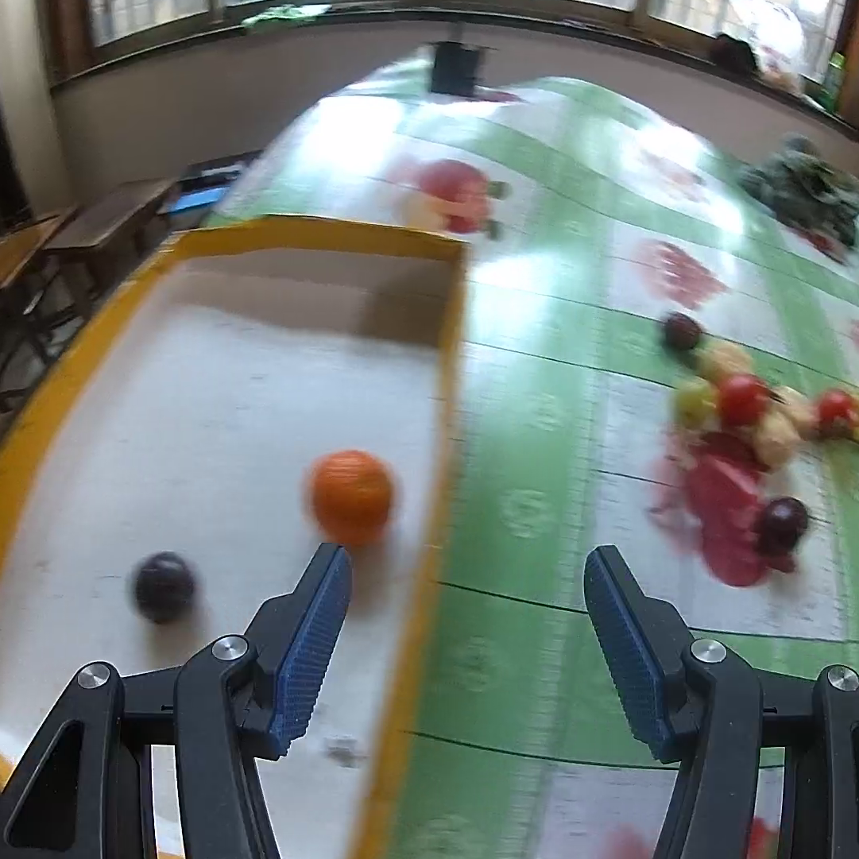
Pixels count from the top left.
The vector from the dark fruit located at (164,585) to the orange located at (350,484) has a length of 79 millimetres.
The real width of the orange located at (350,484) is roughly 30 millimetres.
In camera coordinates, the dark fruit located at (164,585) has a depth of 145 millimetres.
